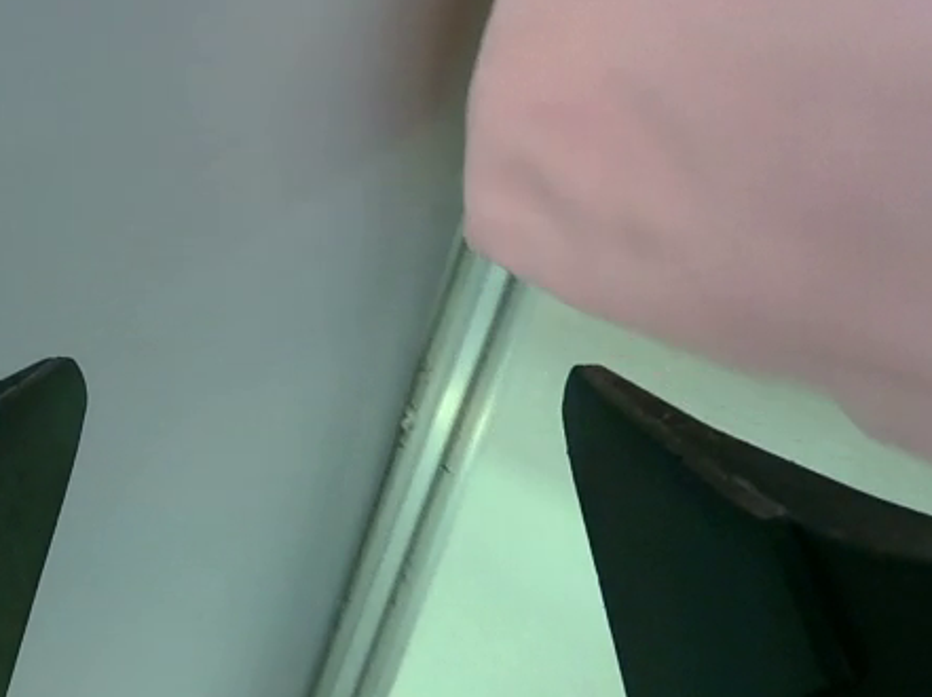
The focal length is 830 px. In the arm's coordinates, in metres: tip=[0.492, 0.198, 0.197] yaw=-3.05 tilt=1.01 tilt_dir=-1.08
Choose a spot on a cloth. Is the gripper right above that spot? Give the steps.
Cloth: at (753, 106)
Going straight down, the gripper lands at: (590, 335)
Gap right in the picture ≈ 0.057 m
Gap up in the picture ≈ 0.068 m
Picture right, in the arm's axes = (cos(yaw), sin(yaw)) = (cos(-3.05), sin(-3.05)) = (-0.996, -0.091)
Picture up, in the arm's axes = (-sin(yaw), cos(yaw)) = (0.091, -0.996)
Move = gap right · picture right + gap up · picture up = 0.057 · (-0.996, -0.091) + 0.068 · (0.091, -0.996) = (-0.051, -0.073) m
Target = tip + move = (0.492, 0.198) + (-0.051, -0.073) = (0.441, 0.125) m
Length of the move = √((-0.051)² + (-0.073)²) = 0.089 m
Lined up (within 0.02 m)? 0.089 ≥ 0.02, so no
